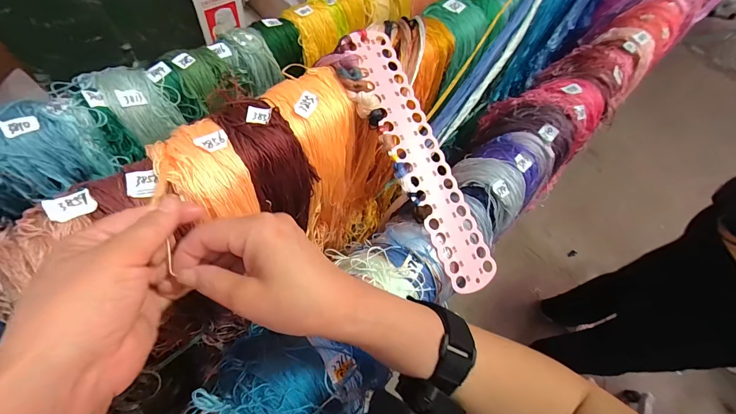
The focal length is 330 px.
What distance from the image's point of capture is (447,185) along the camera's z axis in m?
0.344

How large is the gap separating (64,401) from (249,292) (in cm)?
8.2

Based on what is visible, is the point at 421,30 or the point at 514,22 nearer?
the point at 421,30

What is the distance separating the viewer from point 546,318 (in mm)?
1384

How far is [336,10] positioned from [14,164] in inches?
17.80

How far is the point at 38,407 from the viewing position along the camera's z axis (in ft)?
0.414

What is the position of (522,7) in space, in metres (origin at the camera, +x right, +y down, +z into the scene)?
(0.221, -0.284, 0.464)

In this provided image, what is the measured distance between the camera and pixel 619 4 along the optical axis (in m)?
0.707

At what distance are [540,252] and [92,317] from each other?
159.8 centimetres

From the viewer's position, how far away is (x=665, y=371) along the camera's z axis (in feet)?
3.678

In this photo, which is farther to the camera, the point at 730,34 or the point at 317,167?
the point at 730,34

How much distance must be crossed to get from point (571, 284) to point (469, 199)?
4.532ft

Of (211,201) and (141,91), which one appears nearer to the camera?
(211,201)

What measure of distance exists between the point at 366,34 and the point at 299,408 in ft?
1.165

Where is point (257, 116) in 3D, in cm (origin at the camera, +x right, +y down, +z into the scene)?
(-9.8, -8.0, 29.0)

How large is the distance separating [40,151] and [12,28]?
50.9 centimetres

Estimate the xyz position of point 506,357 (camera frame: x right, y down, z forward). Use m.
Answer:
(0.103, 0.112, 0.244)

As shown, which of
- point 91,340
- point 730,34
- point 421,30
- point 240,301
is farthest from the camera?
point 730,34

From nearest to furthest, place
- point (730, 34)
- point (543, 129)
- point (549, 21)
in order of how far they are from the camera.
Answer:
1. point (543, 129)
2. point (549, 21)
3. point (730, 34)

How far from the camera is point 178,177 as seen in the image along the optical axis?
9.94 inches

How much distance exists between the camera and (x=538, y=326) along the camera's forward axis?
1.466m

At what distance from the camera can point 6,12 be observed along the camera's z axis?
0.587m

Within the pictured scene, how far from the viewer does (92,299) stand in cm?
14.6
